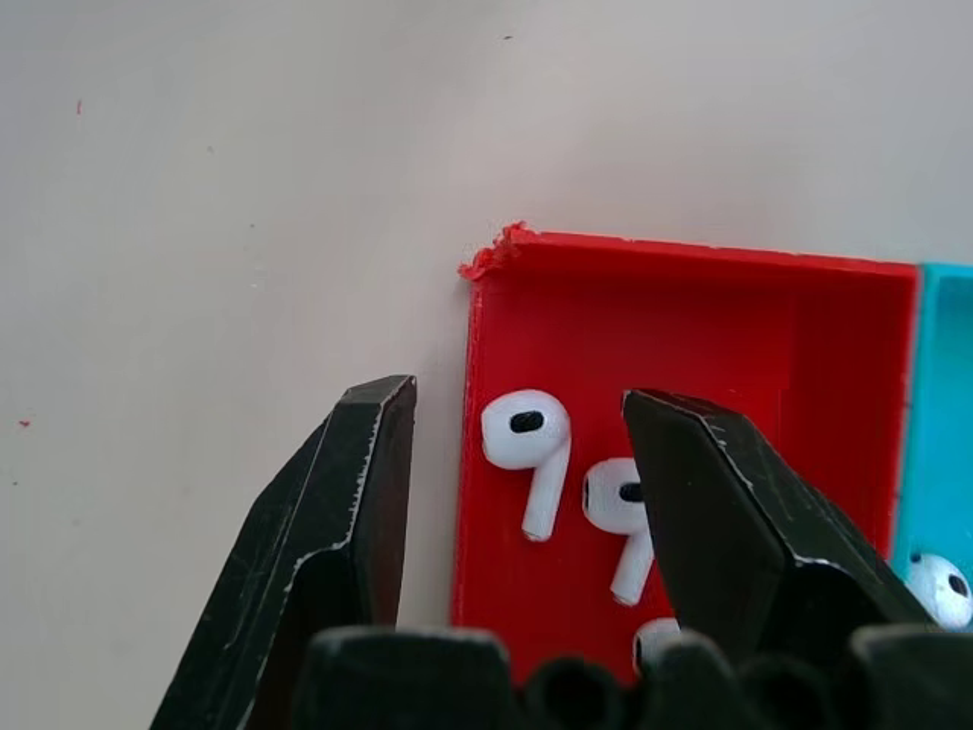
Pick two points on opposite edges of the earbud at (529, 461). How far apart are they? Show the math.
Physical size ≈ 2.8 cm
Endpoints: (522, 391), (537, 540)
Size in the image = √((537 − 522)² + (540 − 391)²) = 150 px
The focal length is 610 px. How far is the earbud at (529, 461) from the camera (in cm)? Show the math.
Depth = focal length × physical size ÷ size in the image = 610 × 2.8 ÷ 150 = 11.4 cm
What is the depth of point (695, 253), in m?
0.095
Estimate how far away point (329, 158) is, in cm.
11.8
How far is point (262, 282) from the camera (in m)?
0.117
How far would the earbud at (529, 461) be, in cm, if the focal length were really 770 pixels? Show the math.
Depth = focal length × physical size ÷ size in the image = 770 × 2.8 ÷ 150 = 14.4 cm
